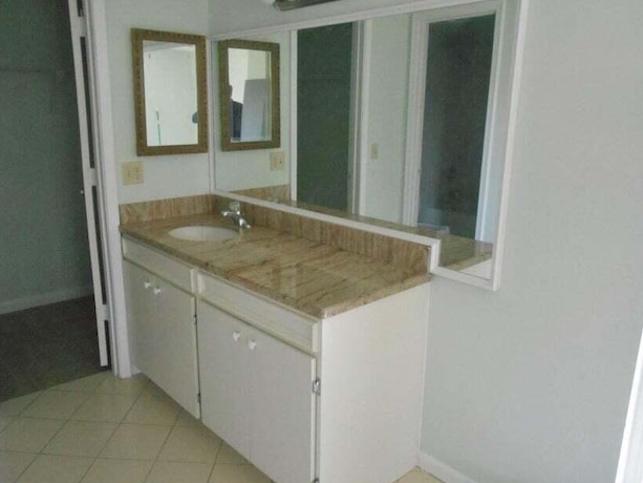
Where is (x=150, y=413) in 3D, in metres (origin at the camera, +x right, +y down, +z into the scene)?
(-0.81, 0.81, 2.48)

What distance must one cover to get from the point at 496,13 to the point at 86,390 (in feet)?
8.18

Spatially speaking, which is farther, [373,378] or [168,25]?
[168,25]

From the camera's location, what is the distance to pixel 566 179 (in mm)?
1514

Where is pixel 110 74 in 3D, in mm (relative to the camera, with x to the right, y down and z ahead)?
(-983, -780, 2440)

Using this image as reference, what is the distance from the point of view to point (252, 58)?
99.8 inches

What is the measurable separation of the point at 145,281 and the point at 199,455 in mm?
811

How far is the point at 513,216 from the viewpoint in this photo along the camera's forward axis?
1.65 metres

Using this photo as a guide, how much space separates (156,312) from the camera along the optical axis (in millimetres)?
2420

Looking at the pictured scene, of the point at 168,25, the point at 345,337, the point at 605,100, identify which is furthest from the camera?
the point at 168,25

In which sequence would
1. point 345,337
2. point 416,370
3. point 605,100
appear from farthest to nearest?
point 416,370
point 345,337
point 605,100

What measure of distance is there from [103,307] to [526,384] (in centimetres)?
207

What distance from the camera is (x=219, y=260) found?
2022 millimetres

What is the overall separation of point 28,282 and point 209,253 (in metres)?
2.22

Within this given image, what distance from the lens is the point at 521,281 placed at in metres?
1.67

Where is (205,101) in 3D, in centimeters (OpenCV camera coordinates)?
(-61, -73, 275)

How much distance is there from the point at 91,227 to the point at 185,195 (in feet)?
1.62

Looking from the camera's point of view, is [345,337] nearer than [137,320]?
Yes

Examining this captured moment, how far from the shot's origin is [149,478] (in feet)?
6.75

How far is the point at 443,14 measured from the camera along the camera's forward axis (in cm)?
172

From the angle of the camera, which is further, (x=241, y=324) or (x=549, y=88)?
(x=241, y=324)

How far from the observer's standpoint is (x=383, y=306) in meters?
1.76

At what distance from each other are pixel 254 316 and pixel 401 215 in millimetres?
662
